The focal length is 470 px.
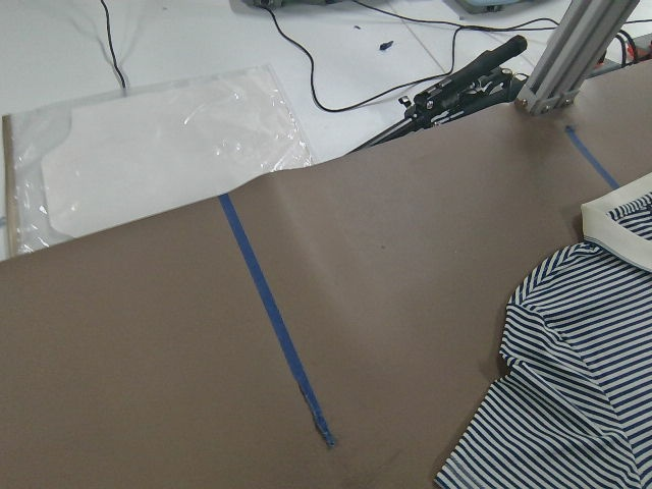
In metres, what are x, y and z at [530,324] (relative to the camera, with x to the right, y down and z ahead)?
(0.181, 0.069, 0.420)

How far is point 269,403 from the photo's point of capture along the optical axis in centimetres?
37.5

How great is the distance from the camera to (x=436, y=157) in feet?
1.69

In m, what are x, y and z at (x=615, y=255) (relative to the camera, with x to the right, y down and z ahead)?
(0.284, 0.008, 0.465)

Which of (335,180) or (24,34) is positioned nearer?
(335,180)

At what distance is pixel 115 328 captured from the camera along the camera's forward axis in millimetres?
395

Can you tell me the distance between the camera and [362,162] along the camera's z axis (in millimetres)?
504

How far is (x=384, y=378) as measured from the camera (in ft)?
1.29

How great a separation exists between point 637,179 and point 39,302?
0.61 metres

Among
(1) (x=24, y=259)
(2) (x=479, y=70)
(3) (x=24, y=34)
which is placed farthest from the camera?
(3) (x=24, y=34)

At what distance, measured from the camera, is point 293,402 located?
1.238 ft

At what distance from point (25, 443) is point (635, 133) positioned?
687 mm

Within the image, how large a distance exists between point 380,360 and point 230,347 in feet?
0.41

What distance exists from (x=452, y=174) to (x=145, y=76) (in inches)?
18.32

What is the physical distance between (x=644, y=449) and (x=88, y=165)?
65.3cm

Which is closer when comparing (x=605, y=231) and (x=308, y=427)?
(x=308, y=427)

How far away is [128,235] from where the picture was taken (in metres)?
0.44

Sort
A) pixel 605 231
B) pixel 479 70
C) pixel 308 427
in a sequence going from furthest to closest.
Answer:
pixel 479 70 → pixel 605 231 → pixel 308 427

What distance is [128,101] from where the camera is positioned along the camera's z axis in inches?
25.80

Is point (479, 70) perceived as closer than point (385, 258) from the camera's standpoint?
No

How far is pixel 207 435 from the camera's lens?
36.0 cm

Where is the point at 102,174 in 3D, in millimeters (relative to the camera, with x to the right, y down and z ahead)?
(-280, -90, 591)

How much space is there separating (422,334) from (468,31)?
61.6 cm
